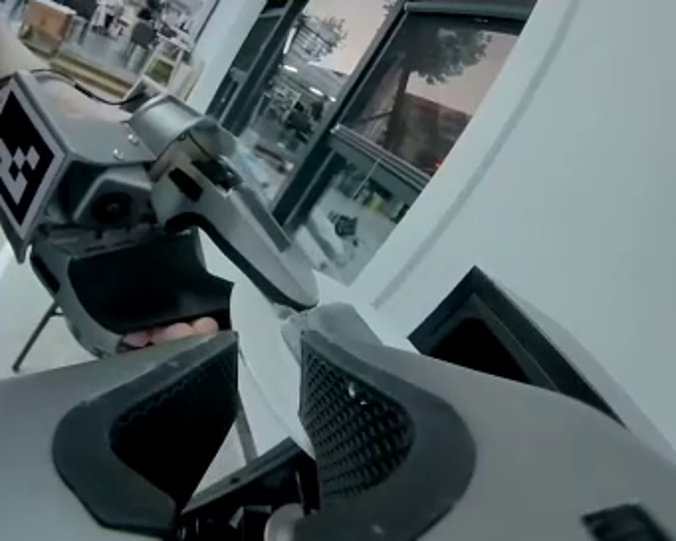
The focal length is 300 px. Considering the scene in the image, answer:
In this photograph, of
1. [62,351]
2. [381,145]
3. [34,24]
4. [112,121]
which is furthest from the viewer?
[34,24]

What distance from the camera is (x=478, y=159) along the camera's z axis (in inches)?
26.76

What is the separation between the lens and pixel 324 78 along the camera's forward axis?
5.612ft

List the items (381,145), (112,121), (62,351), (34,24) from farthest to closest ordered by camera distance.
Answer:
(34,24) → (381,145) → (62,351) → (112,121)

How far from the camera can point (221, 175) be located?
156 mm

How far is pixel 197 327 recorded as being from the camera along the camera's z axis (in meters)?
0.14

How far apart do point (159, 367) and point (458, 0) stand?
164.4 centimetres

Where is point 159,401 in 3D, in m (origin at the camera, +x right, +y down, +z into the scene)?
(-0.041, 0.034, 0.065)

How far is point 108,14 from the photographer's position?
7.451 feet

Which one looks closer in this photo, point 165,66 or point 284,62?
point 284,62

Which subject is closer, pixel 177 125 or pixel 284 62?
pixel 177 125

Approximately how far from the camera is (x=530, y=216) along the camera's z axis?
60.8cm

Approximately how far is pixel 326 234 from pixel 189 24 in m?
4.33

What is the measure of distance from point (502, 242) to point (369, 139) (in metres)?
0.94

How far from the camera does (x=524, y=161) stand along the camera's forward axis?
2.044ft

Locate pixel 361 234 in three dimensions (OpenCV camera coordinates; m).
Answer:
(0.109, -0.158, 1.375)

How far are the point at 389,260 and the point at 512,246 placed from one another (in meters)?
0.30

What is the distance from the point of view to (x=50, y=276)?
0.324 ft

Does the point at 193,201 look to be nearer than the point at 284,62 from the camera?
Yes

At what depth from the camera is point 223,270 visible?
16.4 centimetres

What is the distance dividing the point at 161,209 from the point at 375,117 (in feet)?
4.72

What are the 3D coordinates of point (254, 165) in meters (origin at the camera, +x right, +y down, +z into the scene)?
(-0.655, -0.836, 2.241)

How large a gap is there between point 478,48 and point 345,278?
44.60 inches
